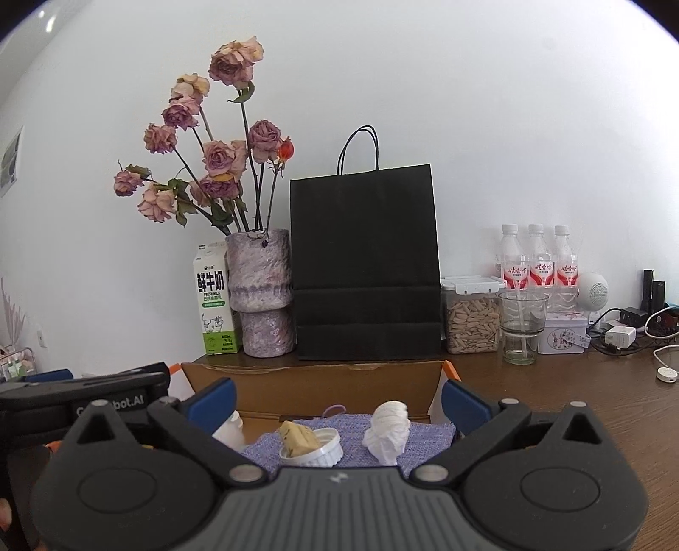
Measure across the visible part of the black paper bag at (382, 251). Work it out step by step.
Real span ~ 25.0 cm
Endpoints: (292, 256), (437, 249)
Span in pixels = sqrt((437 - 292)**2 + (256 - 249)**2) = 145 px
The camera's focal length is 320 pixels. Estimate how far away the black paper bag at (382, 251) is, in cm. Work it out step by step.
Depth = focal length * real span / span in pixels = 320 * 25.0 / 145 = 55.2 cm
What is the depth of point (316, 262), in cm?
54.7
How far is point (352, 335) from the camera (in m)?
0.551
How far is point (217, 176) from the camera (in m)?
0.450
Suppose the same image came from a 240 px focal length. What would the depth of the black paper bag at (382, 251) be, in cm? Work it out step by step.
Depth = focal length * real span / span in pixels = 240 * 25.0 / 145 = 41.4 cm
